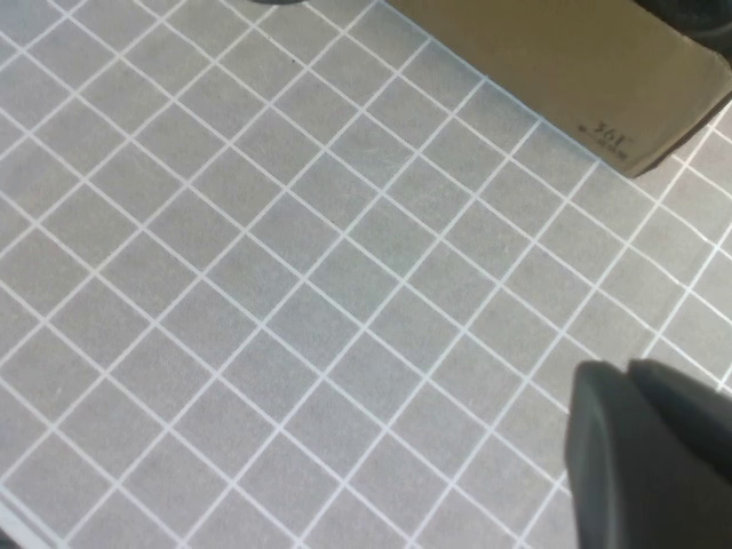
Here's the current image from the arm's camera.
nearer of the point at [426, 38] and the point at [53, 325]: the point at [53, 325]
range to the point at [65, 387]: 15.4 inches
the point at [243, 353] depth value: 16.0 inches
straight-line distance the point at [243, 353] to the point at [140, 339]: 2.4 inches
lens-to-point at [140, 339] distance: 15.9 inches
